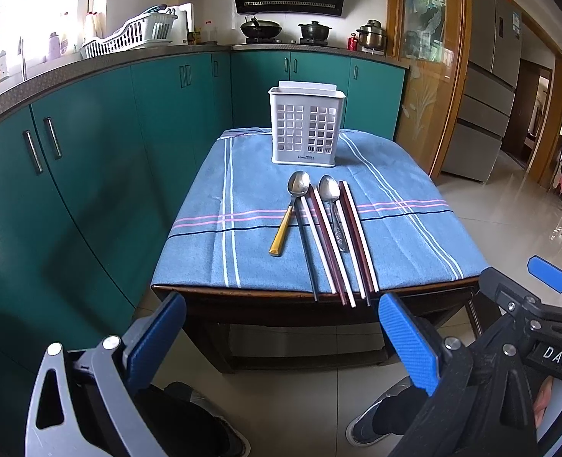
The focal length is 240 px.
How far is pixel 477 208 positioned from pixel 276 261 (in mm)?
1765

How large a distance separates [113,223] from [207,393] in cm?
56.2

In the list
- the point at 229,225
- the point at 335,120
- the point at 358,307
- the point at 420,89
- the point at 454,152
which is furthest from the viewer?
the point at 454,152

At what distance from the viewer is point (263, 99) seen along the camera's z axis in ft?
5.048

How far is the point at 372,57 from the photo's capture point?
1.237 meters

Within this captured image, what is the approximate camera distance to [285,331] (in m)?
0.709

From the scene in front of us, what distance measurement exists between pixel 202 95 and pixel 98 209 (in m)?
0.864

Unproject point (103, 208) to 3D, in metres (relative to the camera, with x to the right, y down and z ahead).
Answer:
(-0.482, -0.052, 0.506)

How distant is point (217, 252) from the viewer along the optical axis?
30.3 cm

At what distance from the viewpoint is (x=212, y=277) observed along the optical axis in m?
0.270

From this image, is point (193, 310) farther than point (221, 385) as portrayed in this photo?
No

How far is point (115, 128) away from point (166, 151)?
0.319 meters

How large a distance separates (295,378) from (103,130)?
2.871 feet

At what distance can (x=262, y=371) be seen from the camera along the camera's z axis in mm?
602

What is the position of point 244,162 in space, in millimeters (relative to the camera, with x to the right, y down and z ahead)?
(-80, -145, 497)

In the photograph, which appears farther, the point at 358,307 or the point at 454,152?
the point at 454,152

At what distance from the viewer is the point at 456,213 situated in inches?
48.27

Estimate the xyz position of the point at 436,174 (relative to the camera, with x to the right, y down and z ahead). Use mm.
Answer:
(1016, -354, 1275)

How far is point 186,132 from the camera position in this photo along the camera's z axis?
956mm

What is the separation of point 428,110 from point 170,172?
1.462 m

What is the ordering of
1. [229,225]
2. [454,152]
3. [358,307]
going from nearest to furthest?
[358,307] → [229,225] → [454,152]

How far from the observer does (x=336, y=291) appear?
26.3 cm

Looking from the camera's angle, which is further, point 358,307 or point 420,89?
point 420,89
